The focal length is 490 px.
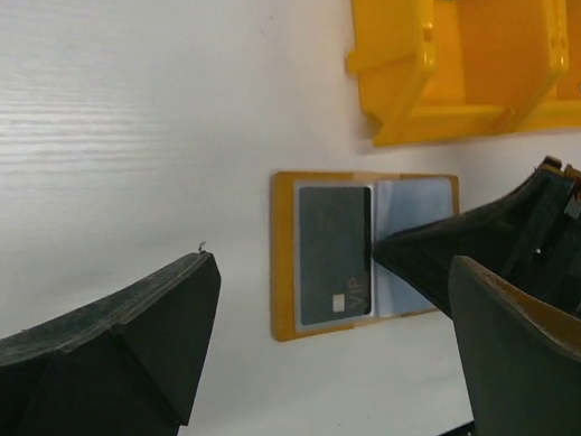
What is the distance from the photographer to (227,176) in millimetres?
282

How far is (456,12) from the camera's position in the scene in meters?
0.356

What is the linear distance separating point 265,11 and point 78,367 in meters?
0.254

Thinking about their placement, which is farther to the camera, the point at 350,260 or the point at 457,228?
the point at 350,260

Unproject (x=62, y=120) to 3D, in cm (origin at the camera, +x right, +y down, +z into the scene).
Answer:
(-10.8, -4.7, 24.4)

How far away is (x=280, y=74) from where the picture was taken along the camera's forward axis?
0.294m

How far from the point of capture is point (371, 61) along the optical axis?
0.945 feet

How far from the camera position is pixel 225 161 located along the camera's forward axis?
281mm

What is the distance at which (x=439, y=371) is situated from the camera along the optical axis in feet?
1.194

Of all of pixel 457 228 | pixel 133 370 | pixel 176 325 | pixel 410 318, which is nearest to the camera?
pixel 133 370

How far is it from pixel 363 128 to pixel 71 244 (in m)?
0.187

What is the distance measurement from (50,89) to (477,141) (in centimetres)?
29.3

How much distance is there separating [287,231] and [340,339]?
84 millimetres

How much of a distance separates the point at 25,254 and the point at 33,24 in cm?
10.7

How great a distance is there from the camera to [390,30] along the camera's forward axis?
0.881 feet

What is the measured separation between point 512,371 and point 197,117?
0.222 meters

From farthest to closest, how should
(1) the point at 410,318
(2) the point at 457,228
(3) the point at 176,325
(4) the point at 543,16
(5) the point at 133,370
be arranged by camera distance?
1. (1) the point at 410,318
2. (4) the point at 543,16
3. (2) the point at 457,228
4. (3) the point at 176,325
5. (5) the point at 133,370

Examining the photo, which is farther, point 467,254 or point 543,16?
point 543,16

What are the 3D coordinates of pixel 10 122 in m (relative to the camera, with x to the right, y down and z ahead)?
(-0.126, -0.043, 0.235)

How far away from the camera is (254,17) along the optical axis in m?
0.285

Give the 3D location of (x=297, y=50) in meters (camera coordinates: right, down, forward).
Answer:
(0.005, -0.103, 0.299)

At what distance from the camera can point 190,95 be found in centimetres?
27.1

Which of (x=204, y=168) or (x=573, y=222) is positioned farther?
(x=204, y=168)
